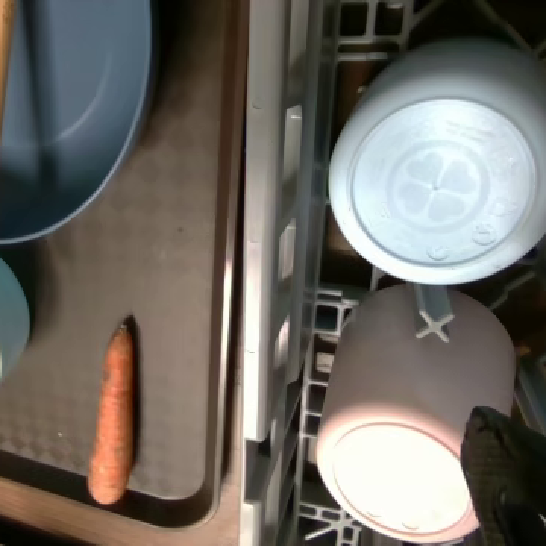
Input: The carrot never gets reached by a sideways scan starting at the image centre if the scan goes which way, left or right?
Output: right
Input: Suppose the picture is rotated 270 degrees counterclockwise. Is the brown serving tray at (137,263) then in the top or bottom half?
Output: top
